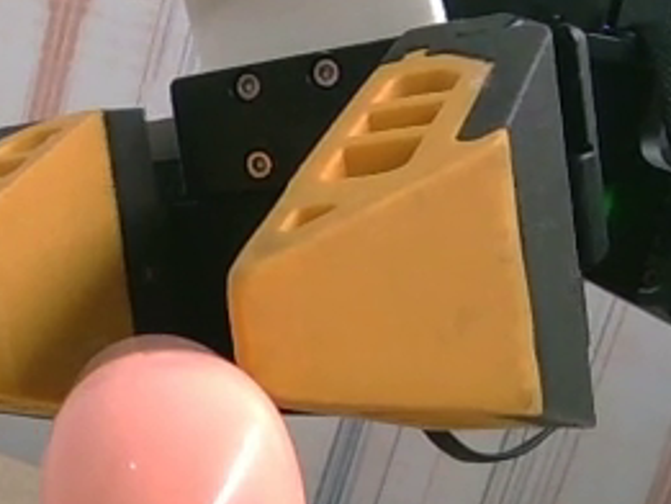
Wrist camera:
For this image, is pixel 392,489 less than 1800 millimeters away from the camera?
yes

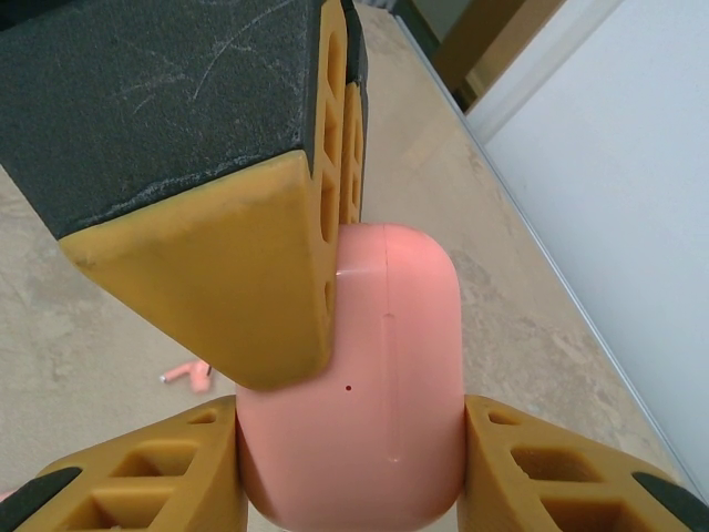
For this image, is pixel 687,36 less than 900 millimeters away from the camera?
yes

